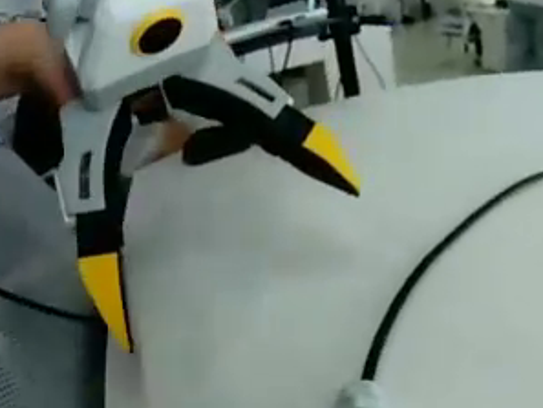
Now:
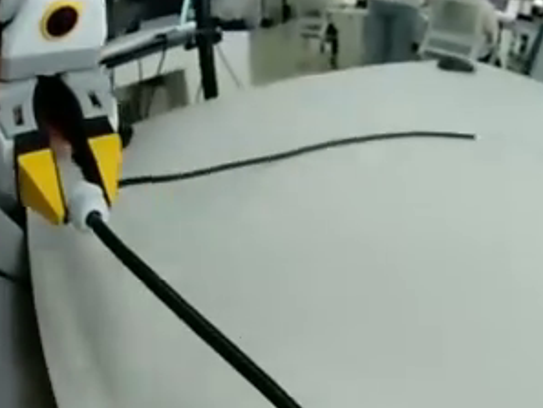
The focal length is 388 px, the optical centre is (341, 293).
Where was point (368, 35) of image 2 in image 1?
[511, 37]
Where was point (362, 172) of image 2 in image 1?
[542, 220]
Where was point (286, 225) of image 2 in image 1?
[440, 301]
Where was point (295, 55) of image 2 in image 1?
[438, 54]
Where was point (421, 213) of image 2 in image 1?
out of view
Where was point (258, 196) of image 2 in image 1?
[404, 244]
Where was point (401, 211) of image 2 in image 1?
out of view
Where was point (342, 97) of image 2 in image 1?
[503, 107]
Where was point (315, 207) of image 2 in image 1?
[482, 273]
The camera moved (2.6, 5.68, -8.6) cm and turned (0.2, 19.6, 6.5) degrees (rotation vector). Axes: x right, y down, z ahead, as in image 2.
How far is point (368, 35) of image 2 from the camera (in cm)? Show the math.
In image 1: (511, 37)
Lens distortion: too large to triangulate
Estimated depth ≈ 298.0 cm
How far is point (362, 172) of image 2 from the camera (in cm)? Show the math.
In image 1: (542, 220)
Lens distortion: too large to triangulate
Estimated depth ≈ 37.2 cm
